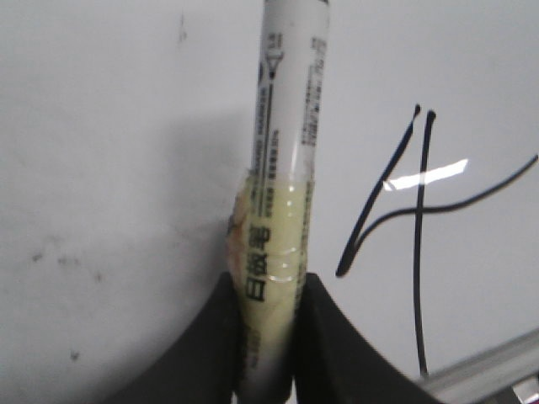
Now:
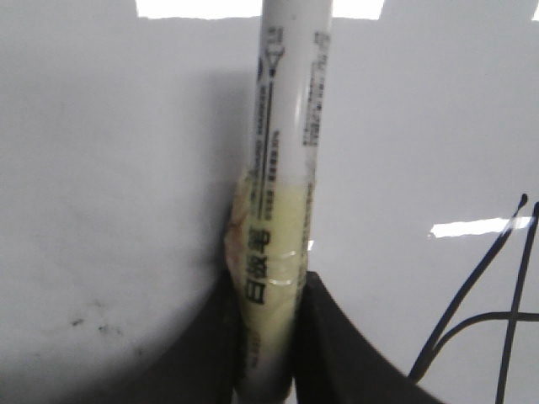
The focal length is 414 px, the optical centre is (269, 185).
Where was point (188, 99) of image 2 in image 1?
[86, 73]
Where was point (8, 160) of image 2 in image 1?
out of view
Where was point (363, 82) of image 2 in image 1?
[234, 46]
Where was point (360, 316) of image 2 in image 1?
hidden
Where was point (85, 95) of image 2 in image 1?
out of view
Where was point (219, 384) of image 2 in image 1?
on the gripper
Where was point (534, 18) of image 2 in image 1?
out of view
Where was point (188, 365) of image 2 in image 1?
on the gripper
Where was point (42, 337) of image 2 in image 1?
out of view
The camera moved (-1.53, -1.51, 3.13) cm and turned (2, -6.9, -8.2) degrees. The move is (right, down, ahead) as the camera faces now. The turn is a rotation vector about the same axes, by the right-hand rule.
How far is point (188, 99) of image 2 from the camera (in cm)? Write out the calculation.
Match in image 1: (86, 73)
Lens distortion: small
Without the rotation = (86, 73) rotated by (-2, 6.9, 8.2) degrees = (160, 72)
Disparity in x = 160 - 188 = -28 px
Pixels from centre = 160 - 269 = -109 px
Depth = (focal length * move right - pixels from centre * move ahead) / disparity = (414 * (-1.53) - (-109) * 3.13) / (-28) = (-633.42 - (-341.17)) / (-28) = -292.25 / (-28) = 10.4 cm
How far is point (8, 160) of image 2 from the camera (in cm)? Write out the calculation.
Match in image 1: out of view, so can't triangulate
Depth by eye ~ 10.2 cm
